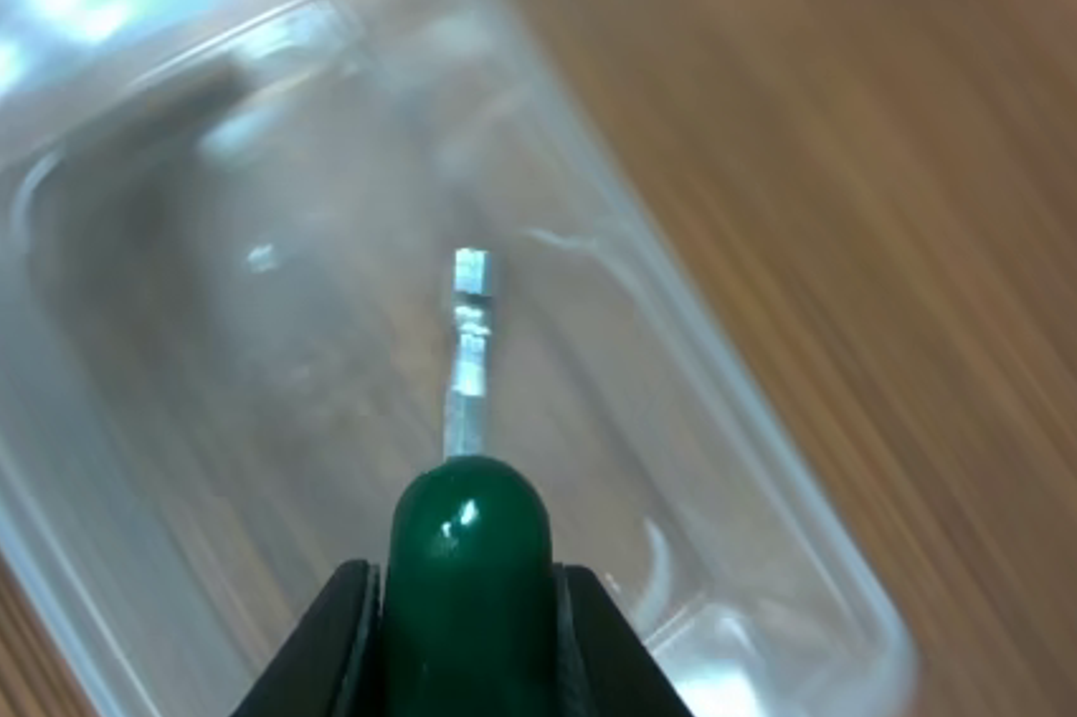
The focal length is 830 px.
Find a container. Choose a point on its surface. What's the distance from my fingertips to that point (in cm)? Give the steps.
Where the fingertips would meet: pixel (461, 603), depth ≈ 9.5 cm
Container: pixel (158, 112), depth ≈ 32.4 cm
Forward = object depth - fingertip depth = 32.4 - 9.5 = 22.9 cm
Right of the fingertips ≈ -12.0 cm
Down from the fingertips ≈ -10.9 cm
Total distance = sqrt(forward^2 + right^2 + down^2) = sqrt(22.9^2 + (-12.0)^2 + (-10.9)^2) = 28.1 cm
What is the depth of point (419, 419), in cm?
31.6
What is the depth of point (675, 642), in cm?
31.4
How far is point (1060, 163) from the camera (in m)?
0.376
